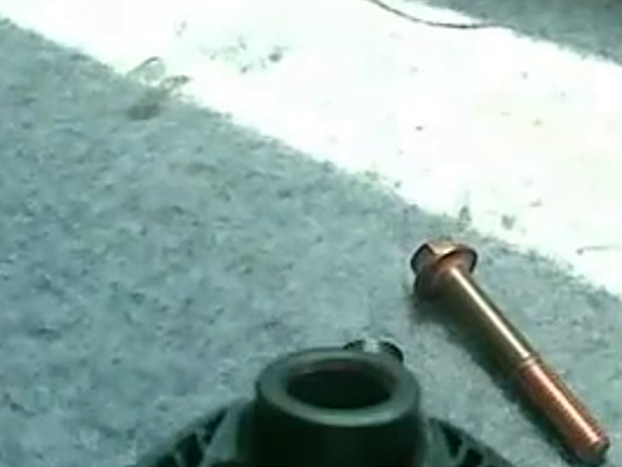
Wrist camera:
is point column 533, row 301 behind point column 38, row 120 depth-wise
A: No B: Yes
A: No
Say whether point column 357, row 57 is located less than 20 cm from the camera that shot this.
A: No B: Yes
A: No
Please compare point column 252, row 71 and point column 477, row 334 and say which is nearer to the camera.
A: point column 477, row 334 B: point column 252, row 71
A: point column 477, row 334
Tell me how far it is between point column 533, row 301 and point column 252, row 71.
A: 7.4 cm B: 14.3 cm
B: 14.3 cm
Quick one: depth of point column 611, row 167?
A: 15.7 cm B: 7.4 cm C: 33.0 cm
C: 33.0 cm
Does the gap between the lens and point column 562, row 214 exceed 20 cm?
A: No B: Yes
B: Yes
